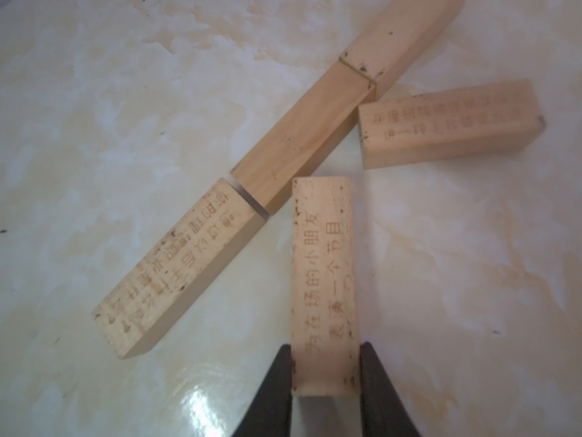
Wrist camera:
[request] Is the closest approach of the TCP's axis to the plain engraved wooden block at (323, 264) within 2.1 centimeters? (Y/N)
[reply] N
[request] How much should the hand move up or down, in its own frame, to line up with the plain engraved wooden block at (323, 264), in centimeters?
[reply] 3.2 up
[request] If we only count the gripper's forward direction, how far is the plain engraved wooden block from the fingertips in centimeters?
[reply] 1.4
